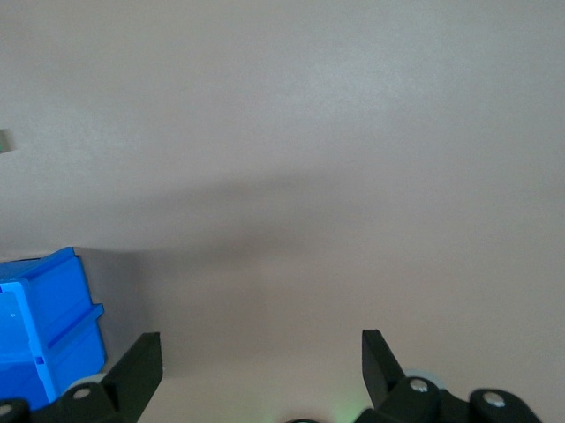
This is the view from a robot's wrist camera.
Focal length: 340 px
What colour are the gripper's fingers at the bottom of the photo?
The gripper's fingers are black.
Not the pixel distance, the real one: how far is the spot at pixel [233, 337] from the spot at pixel [439, 161]? In inches, please.
Approx. 18.7 in.
The spot at pixel [233, 337] vs the spot at pixel [549, 139]: is the first one farther from the camera?
Yes.
how far is the spot at [1, 144] from the spot at pixel [363, 51] in real life
In inches, please.
Approx. 24.2 in.
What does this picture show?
It shows a mostly bare, pale grey surface seen from a gripper's camera, with a blue plastic container at the left edge, a small greyish-green object partly in view above it, and two dark gripper fingers along the bottom.
For the spot at pixel [14, 352] and the spot at [1, 144], whose distance to the camera is larger?
The spot at pixel [14, 352].
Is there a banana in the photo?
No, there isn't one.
